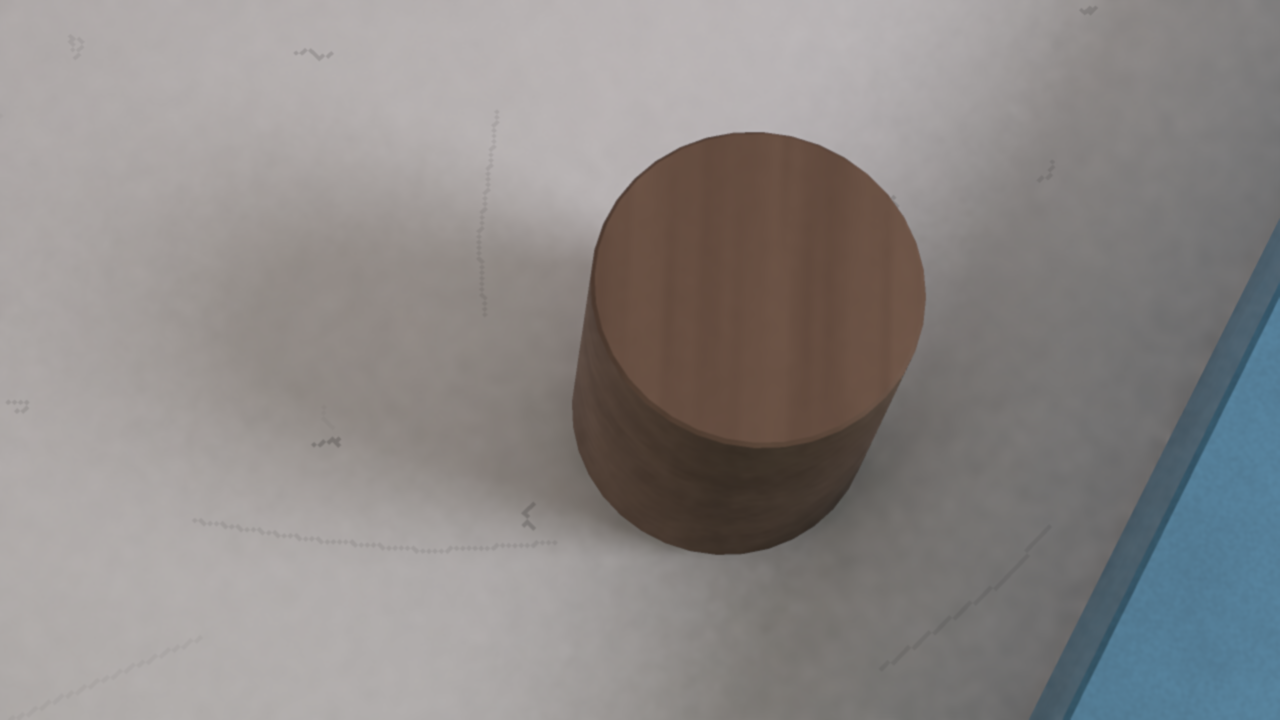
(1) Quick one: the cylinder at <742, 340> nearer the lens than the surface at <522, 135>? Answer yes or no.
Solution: yes
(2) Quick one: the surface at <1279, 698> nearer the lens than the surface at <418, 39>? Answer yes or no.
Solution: yes
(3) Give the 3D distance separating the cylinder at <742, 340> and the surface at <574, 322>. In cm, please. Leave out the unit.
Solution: 5.8
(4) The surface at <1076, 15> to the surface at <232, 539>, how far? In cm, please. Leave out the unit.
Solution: 14.8
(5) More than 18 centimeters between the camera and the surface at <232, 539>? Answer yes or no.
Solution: yes
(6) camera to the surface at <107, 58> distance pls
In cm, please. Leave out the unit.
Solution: 43.1
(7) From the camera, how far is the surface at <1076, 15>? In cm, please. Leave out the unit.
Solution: 44.4
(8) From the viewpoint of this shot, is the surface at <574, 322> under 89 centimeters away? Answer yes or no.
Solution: yes
